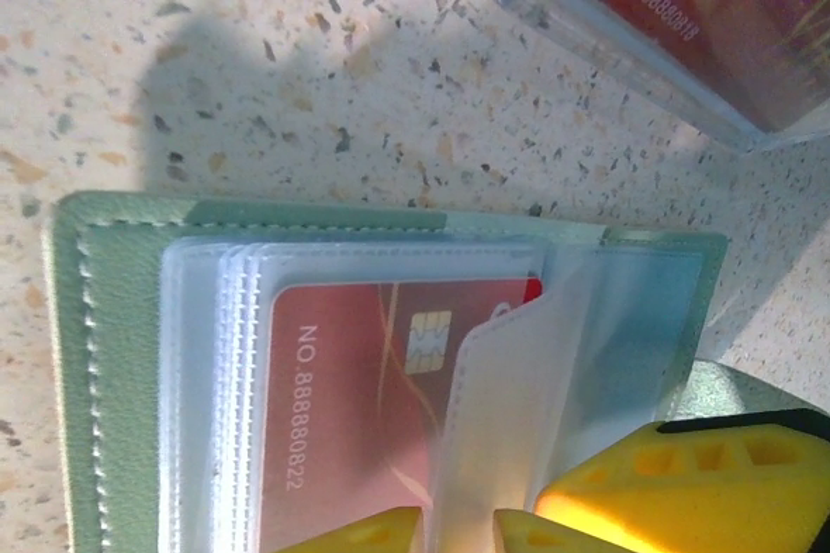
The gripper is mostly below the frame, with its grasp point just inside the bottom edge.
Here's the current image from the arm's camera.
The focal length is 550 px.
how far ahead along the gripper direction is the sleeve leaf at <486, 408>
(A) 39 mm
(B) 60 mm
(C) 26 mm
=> C
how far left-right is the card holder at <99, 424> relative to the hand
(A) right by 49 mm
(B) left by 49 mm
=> B
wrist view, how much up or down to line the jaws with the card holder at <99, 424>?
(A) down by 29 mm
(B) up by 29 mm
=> B
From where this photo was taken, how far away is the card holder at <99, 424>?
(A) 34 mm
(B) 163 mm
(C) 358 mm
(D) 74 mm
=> D
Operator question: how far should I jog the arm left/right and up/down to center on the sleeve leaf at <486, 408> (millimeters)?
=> Right by 6 mm, then up by 9 mm
